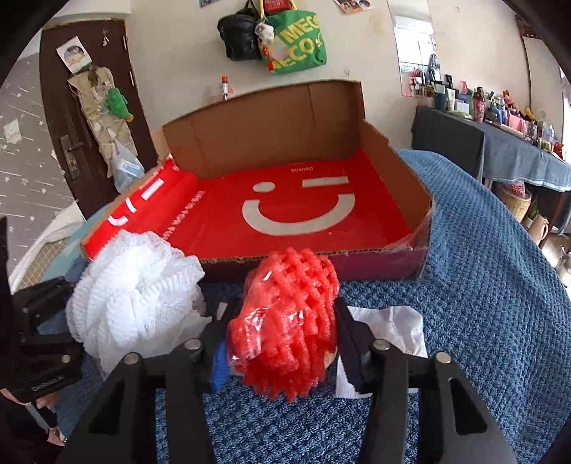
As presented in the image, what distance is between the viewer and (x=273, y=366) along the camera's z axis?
8.4cm

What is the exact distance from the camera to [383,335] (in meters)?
0.12

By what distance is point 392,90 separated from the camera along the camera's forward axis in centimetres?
93.4

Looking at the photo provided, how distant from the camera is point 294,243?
20.1 centimetres

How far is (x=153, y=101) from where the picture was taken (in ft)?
3.55

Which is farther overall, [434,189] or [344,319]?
[434,189]

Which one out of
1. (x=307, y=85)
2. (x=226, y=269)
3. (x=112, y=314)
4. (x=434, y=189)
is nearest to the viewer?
(x=112, y=314)

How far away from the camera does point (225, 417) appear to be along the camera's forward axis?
9.8cm

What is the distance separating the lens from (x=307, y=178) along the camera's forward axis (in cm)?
30.6

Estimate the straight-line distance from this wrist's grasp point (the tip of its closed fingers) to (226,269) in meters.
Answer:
0.05

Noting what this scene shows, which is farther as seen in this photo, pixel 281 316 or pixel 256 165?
pixel 256 165

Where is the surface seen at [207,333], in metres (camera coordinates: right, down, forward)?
(-0.033, 0.037, 0.084)

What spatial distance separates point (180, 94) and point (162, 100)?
0.16 meters

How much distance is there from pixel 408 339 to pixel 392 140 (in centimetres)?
140.9

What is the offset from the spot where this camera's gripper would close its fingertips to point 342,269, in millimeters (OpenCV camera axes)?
(36, -22, 12)

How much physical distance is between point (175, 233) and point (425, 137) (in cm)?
131.0

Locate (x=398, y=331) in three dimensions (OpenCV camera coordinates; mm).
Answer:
(70, 52, 116)

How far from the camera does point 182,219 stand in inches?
11.14

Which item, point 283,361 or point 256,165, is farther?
point 256,165

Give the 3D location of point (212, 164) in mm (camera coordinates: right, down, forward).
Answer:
(-138, -155, 370)

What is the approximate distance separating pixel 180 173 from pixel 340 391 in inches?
16.71

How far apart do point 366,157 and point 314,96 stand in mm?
124

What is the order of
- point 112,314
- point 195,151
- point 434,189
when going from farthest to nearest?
1. point 195,151
2. point 434,189
3. point 112,314

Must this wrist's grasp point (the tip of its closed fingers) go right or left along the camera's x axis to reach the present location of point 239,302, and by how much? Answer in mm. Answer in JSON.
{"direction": "left", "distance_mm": 24}

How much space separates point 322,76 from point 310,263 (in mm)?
1311

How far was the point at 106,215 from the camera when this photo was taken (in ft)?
0.75

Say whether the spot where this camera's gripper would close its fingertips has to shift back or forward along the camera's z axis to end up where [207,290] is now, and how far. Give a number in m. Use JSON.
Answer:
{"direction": "forward", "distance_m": 0.049}
